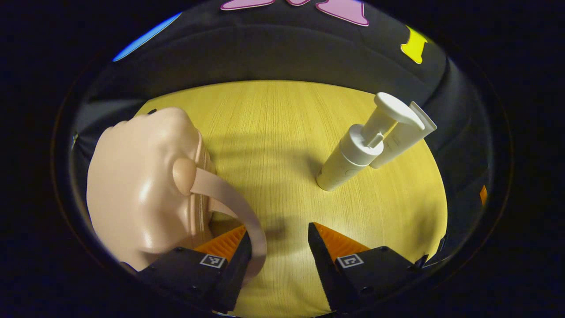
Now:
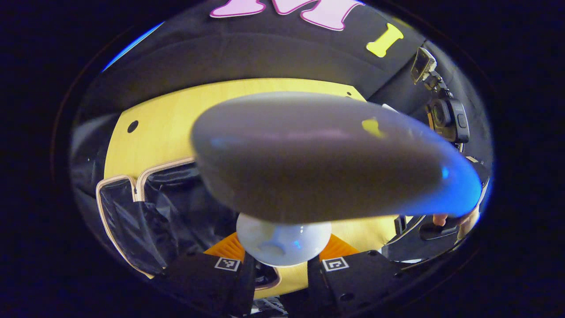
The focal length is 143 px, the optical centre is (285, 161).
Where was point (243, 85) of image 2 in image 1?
[267, 86]
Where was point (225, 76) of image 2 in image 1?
[246, 74]
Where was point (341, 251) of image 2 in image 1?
on the gripper
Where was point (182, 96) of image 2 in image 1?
[200, 92]
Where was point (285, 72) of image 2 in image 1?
[316, 74]
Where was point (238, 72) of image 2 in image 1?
[260, 70]
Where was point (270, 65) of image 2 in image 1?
[296, 64]
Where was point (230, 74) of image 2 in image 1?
[251, 73]
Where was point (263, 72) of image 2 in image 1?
[289, 73]
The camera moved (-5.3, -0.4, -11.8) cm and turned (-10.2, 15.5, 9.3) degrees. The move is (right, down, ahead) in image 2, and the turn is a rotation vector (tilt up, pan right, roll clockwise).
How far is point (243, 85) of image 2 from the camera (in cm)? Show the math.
Same point in image 1: (267, 86)
Lens distortion: too large to triangulate
Depth by eye ≈ 41.5 cm
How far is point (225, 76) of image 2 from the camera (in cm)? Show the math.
Same point in image 1: (246, 74)
Lens distortion: too large to triangulate
Depth by eye ≈ 35.7 cm
